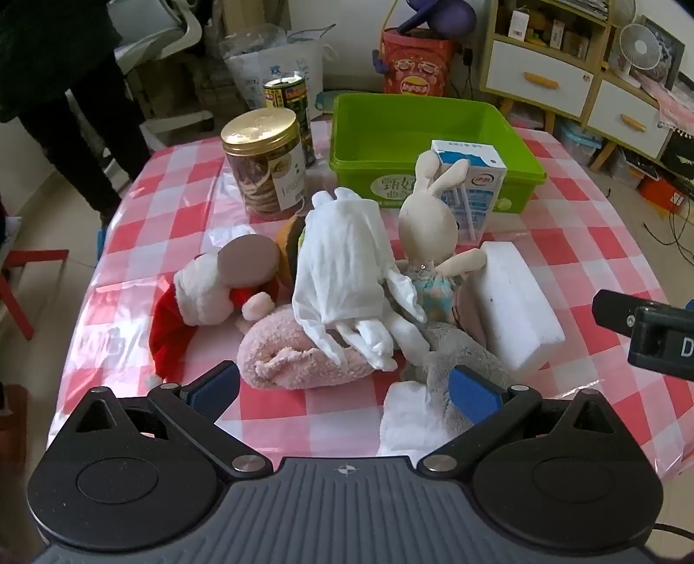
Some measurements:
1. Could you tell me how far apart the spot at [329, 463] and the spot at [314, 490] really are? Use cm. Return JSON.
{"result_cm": 0.9}
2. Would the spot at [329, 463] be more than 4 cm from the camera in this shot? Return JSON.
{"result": true}
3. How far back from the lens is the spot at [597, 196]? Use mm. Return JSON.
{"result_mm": 384}
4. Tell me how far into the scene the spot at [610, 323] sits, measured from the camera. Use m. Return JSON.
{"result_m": 0.119}
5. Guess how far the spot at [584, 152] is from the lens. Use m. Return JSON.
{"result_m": 0.891}
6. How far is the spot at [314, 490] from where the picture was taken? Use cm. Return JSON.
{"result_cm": 5.2}
